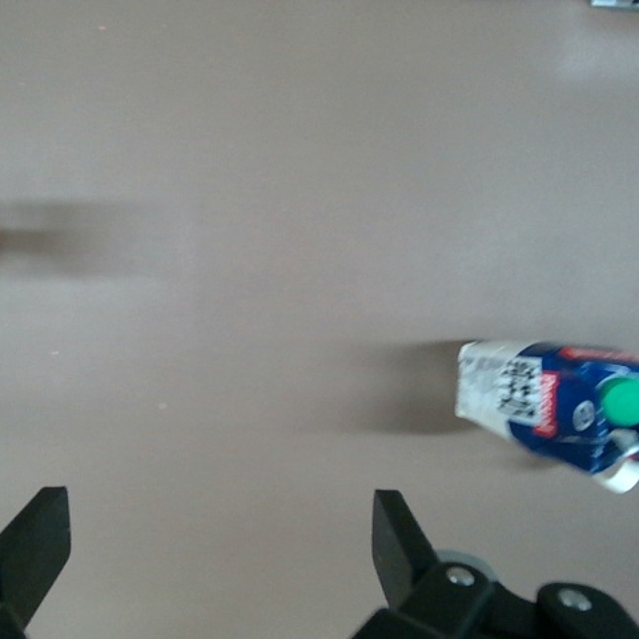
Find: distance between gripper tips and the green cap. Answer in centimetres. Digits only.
30.3
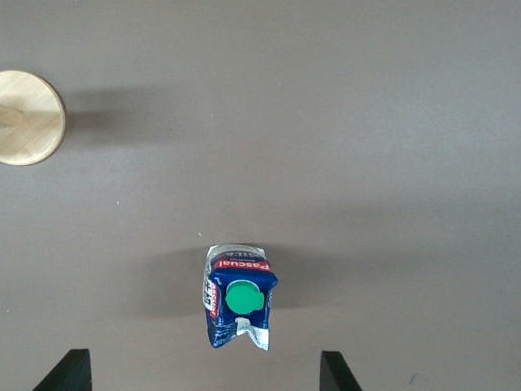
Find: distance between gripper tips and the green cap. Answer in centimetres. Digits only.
20.9
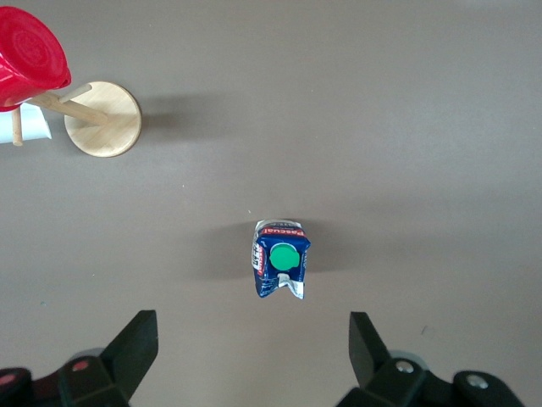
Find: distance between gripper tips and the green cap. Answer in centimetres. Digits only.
23.2
